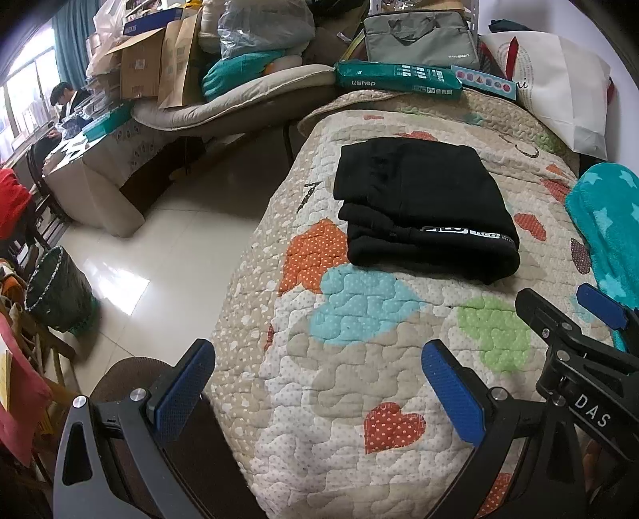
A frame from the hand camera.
Camera-to-quilted bed cover at <360, 359> range?
=> Roughly 18.1 cm.
Camera-to-point at <386, 141> range?
=> Roughly 27.0 cm.
Camera-to-point at <479, 102> range?
=> Roughly 43.7 cm.
Camera-to-black pants at <423, 204> range?
=> Roughly 21.0 cm.
Camera-to-point at <134, 285> range?
=> Roughly 68.6 cm.
Camera-to-point at <439, 445> range?
=> Roughly 13.0 cm.
How far does the point at <240, 372> lie from the point of view of this shot?
=> 20.0 cm.
